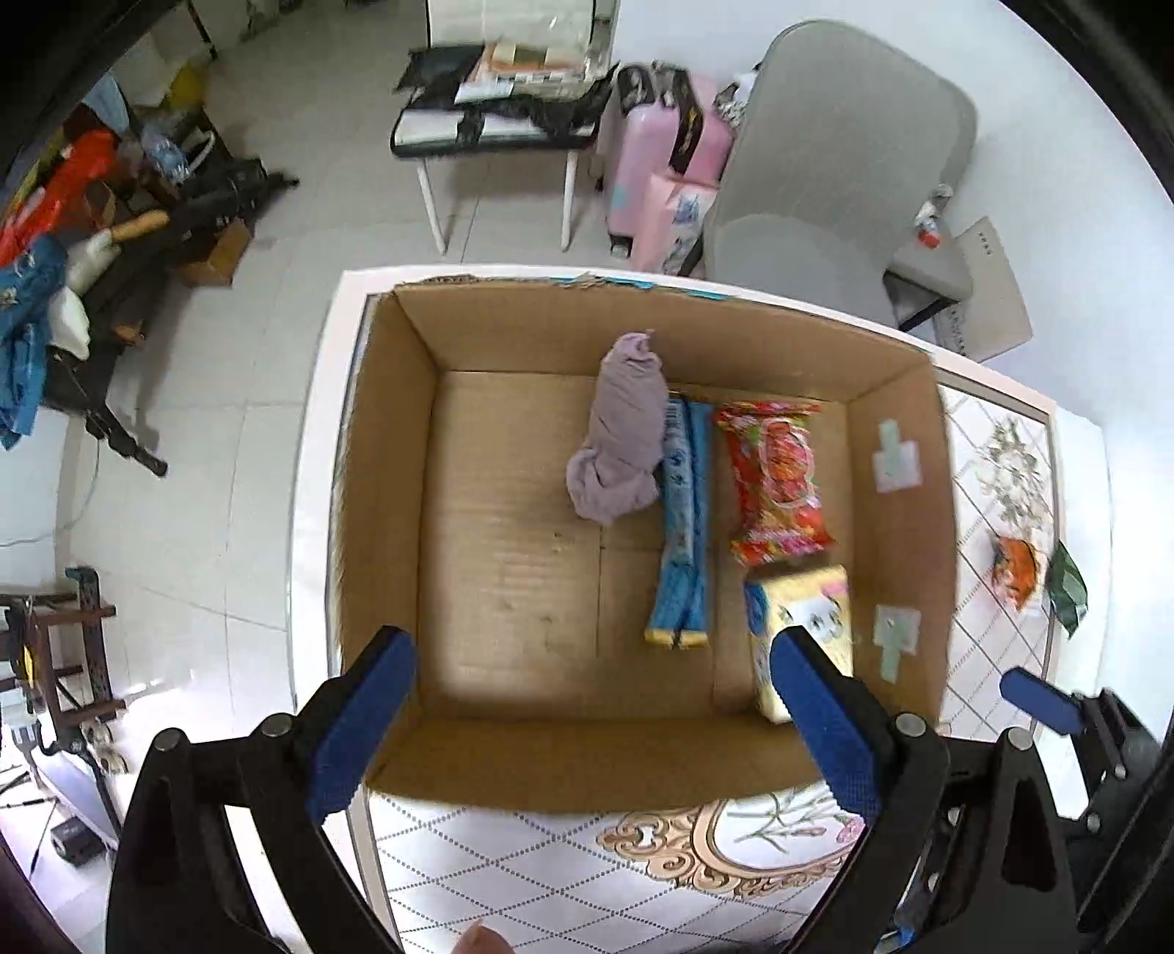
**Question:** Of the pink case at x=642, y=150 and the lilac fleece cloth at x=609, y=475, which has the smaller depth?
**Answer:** lilac fleece cloth

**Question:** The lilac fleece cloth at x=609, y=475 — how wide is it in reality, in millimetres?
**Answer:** 43

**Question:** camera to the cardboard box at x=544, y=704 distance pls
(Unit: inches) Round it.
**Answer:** 11

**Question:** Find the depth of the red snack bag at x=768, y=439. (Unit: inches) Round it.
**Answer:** 11

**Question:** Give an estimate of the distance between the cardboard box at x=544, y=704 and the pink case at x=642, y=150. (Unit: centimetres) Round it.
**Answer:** 94

